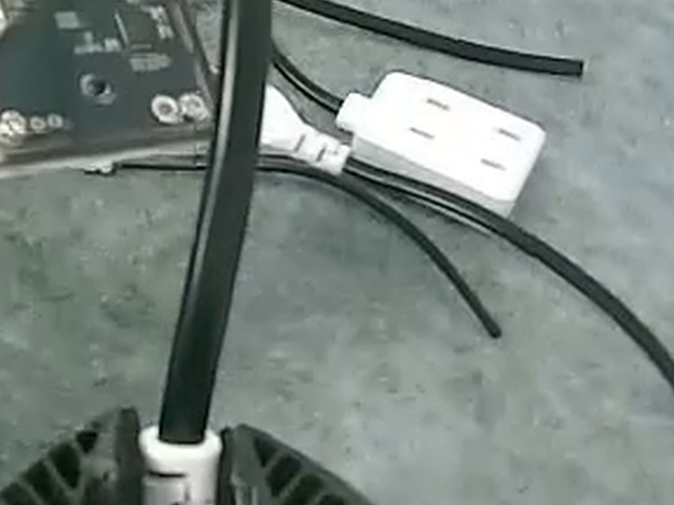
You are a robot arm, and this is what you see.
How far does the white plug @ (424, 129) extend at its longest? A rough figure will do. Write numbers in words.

Six centimetres

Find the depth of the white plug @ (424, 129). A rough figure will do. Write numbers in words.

Thirty-two centimetres

